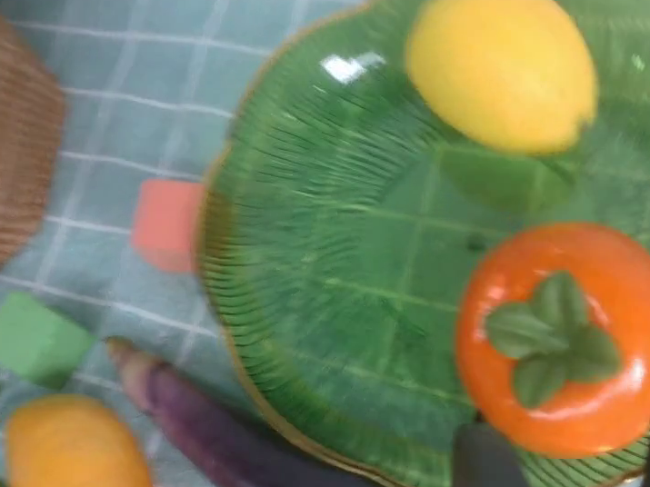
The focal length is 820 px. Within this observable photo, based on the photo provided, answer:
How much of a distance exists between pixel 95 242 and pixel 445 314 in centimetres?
18.9

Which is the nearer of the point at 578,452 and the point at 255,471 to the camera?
the point at 578,452

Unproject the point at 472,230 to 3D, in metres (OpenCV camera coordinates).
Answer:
(0.068, -0.006, 0.394)

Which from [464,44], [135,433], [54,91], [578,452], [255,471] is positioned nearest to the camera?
[578,452]

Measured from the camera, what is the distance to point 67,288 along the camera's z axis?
16.86 inches

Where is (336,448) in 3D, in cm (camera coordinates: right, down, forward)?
(0.5, 8.3, 33.1)

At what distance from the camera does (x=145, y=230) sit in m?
0.391

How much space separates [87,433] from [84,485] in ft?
0.078

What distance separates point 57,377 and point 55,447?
66mm

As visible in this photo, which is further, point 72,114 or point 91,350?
point 72,114

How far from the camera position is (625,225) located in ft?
1.246

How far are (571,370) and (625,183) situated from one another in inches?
4.90

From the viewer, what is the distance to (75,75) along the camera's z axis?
1.585 feet

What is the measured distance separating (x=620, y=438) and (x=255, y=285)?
17.1 centimetres

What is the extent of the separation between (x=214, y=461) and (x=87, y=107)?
0.233m

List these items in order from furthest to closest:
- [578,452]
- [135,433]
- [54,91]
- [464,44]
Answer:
[54,91] > [135,433] > [464,44] > [578,452]

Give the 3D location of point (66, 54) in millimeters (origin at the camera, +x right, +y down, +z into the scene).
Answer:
(-155, -114, 491)

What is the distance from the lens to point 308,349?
15.09 inches

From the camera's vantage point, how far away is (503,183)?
1.311 ft

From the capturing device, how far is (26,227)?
1.435 ft

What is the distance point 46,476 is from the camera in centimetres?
33.1

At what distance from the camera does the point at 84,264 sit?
1.417ft

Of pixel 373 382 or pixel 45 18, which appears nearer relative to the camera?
pixel 373 382
